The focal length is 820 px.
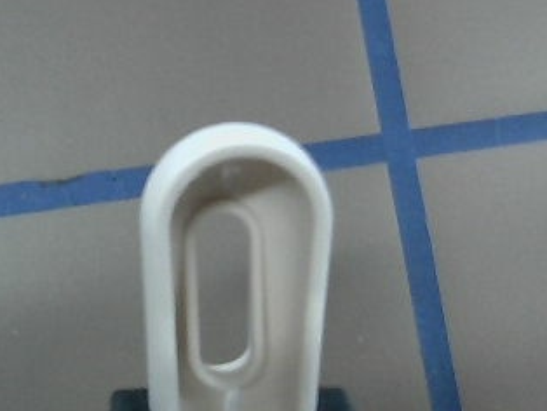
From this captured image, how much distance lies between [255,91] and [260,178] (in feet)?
0.413

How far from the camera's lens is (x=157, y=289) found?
13.7cm

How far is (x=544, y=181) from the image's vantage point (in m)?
0.284

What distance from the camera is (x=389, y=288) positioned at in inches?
10.56

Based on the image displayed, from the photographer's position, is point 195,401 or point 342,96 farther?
point 342,96

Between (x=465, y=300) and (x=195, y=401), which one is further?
(x=465, y=300)

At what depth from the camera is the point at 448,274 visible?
27.3 cm

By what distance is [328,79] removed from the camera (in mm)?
272

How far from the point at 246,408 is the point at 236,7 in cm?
15.3

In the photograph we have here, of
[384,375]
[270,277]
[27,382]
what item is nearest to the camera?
[270,277]

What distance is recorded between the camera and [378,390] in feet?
0.863

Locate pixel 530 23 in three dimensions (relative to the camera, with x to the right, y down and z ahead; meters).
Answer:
(0.086, -0.062, 0.290)

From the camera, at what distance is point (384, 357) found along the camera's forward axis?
0.265 metres

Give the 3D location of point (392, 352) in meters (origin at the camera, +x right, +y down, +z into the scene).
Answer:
(0.038, 0.047, 0.266)

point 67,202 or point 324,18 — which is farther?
point 324,18

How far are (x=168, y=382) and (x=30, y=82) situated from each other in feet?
0.474

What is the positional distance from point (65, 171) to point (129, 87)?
3.4cm

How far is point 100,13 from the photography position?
259mm

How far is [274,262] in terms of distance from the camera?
0.152 meters

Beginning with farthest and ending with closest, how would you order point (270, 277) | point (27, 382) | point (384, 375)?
point (384, 375) → point (27, 382) → point (270, 277)

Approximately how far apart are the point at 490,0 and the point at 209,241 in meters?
0.127

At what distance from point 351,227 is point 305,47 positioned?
0.199 feet

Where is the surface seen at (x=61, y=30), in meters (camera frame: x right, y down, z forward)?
(-0.067, -0.056, 0.255)
